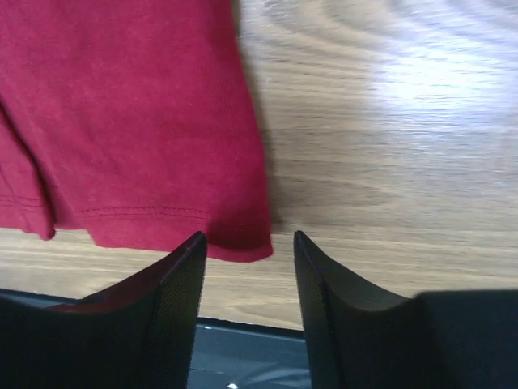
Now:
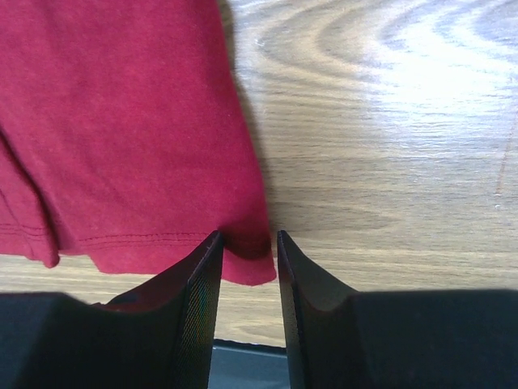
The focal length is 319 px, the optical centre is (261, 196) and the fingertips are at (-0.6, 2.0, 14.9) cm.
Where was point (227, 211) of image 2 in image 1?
[226, 185]
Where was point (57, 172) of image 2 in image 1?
[54, 140]
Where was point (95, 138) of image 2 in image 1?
[95, 105]
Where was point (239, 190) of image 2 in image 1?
[240, 161]
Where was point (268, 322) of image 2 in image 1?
[264, 302]
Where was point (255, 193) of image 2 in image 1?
[255, 166]
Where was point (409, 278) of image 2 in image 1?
[406, 257]
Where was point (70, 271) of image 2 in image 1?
[66, 247]
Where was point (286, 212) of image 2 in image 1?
[286, 187]
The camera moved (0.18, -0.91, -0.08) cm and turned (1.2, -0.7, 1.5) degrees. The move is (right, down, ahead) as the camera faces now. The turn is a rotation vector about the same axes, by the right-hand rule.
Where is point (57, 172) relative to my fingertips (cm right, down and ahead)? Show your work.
In image 1: (54, 140)
Lens distortion: small
With the camera's turn undone = (54, 140) rotated by (-1.2, 0.7, -1.5) degrees = (59, 153)
Parallax in y = 153 − 172 = -19 px
Pixels from centre = 153 − 196 = -43 px
Depth = (focal length × move down − pixels from centre × move ahead) / parallax = (319 × (-0.91) − (-43) × (-0.08)) / (-19) = (-290.29 − 3.44) / (-19) = -293.73 / (-19) = 15.5 cm
Right of the camera ≈ -10.1 cm
Down from the camera ≈ -1.2 cm
Offset = (right, down, depth) − fingertips = (-10.1, -1.2, 15.5) − (-0.6, 2.0, 14.9) = (-9.5, -3.2, 0.6) cm
If I closed now, would that point be between the fingertips? no
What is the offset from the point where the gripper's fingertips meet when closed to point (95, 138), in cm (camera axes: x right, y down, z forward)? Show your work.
In image 1: (95, 105)
Lens distortion: small
With the camera's turn undone = (95, 105) rotated by (-1.2, 0.7, -1.5) degrees = (99, 117)
Parallax in y = 117 − 138 = -21 px
Pixels from centre = 117 − 196 = -79 px
Depth = (focal length × move down − pixels from centre × move ahead) / parallax = (319 × (-0.91) − (-79) × (-0.08)) / (-21) = (-290.29 − 6.32) / (-21) = -296.61 / (-21) = 14.1 cm
Right of the camera = (x − centre x) × depth / focal length = (95 − 261) × 14.1 / 319 = -7.3 cm
Down from the camera = (y − centre y) × depth / focal length = (138 − 196) × 14.1 / 319 = -2.6 cm
Offset = (right, down, depth) − fingertips = (-7.3, -2.6, 14.1) − (-0.6, 2.0, 14.9) = (-6.7, -4.6, -0.8) cm
If I closed now, would that point be between the fingertips? no
